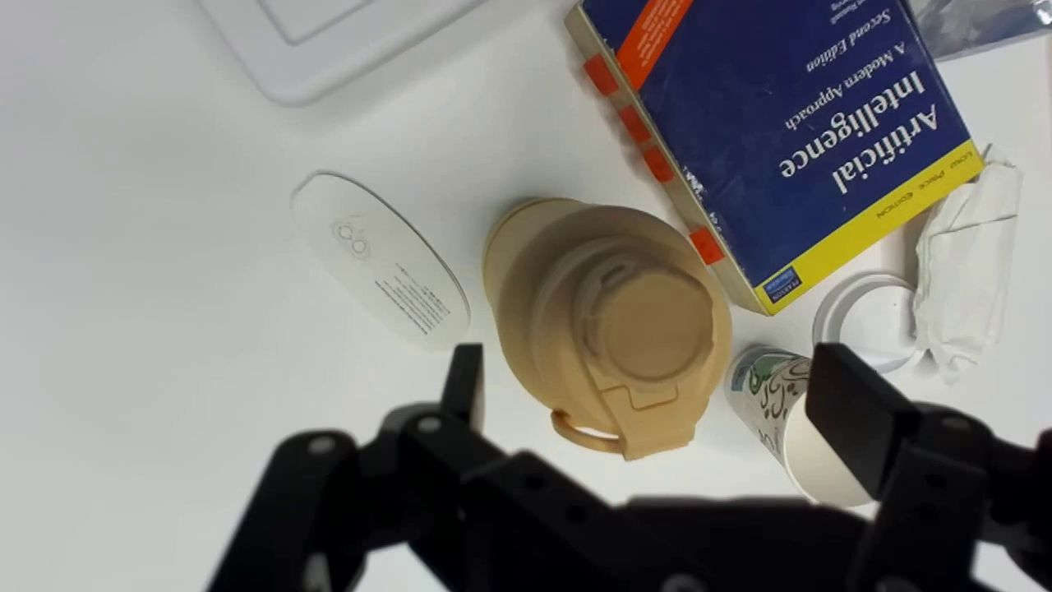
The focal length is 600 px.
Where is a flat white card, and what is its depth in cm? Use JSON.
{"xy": [378, 259], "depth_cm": 42.3}
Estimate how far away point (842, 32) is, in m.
0.39
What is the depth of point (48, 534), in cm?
44.4
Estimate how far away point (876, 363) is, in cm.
46.3
